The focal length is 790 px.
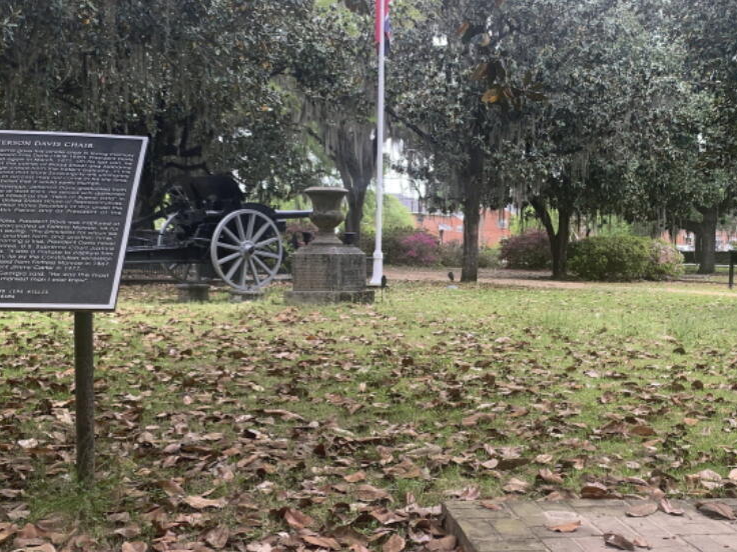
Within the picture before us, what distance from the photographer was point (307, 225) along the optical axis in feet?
82.6

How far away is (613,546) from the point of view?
2.84 meters

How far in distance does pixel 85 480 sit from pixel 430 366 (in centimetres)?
360

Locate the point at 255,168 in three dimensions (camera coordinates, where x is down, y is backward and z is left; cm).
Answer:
(-275, -2093, 288)

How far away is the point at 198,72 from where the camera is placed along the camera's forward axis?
15.1 meters

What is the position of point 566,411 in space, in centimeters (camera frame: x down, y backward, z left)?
(91, -520, -133)

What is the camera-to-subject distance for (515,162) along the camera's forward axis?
18.5m

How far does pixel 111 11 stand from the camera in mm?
12213

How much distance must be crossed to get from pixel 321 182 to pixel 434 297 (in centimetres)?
1671

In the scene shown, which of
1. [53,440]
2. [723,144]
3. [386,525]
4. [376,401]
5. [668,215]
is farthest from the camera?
[668,215]

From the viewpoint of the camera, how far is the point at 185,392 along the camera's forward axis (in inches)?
226

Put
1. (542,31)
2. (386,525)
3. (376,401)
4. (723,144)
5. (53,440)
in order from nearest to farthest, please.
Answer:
1. (386,525)
2. (53,440)
3. (376,401)
4. (723,144)
5. (542,31)

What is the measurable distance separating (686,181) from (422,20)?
9617 mm

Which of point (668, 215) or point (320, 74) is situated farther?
point (668, 215)

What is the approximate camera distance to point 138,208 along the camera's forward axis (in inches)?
819

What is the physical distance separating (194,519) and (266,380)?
2.89m

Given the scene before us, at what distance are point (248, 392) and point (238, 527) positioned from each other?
8.27 feet

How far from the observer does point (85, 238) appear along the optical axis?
360 centimetres

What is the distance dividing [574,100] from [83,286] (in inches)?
654

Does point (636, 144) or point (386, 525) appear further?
point (636, 144)

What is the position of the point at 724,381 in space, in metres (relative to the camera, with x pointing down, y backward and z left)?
(0.87, -6.30, -2.93)

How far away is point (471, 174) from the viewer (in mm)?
20072

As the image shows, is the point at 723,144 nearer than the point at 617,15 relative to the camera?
Yes
